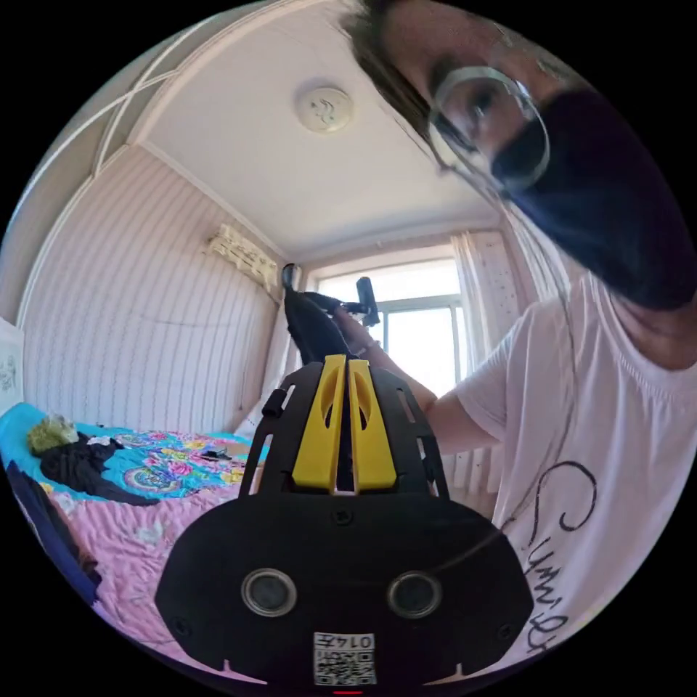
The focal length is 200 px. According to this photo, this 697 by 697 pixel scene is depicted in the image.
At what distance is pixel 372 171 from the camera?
1673mm

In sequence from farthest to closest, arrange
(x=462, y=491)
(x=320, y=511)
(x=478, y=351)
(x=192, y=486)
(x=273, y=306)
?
(x=273, y=306)
(x=478, y=351)
(x=462, y=491)
(x=192, y=486)
(x=320, y=511)

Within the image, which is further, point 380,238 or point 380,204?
point 380,238

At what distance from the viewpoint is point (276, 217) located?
90.47 inches

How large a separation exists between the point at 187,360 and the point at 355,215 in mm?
2639

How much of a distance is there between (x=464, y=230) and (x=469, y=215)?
0.700ft

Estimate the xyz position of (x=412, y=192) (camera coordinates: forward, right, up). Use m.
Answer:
(1.873, 0.704, 1.883)

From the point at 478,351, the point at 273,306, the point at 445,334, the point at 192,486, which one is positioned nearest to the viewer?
the point at 192,486

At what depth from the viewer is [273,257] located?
2.789 metres

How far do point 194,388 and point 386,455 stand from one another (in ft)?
8.235

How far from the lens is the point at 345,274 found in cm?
306.0

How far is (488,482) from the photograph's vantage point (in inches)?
53.22

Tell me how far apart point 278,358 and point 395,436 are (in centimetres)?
284.1

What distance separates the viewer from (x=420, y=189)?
1.810m

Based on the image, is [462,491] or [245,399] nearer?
[462,491]

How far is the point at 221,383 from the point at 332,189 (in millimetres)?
2645

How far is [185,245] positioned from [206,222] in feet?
1.430

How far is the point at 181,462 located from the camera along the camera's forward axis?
39.98 inches

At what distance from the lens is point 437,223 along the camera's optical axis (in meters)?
2.259

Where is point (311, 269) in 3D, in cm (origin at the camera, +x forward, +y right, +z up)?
(307.8, -64.2, 136.7)

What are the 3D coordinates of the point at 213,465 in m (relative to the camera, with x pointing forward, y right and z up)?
(1.177, -1.021, -0.804)

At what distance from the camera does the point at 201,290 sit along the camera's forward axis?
1.886m

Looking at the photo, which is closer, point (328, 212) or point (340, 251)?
point (328, 212)
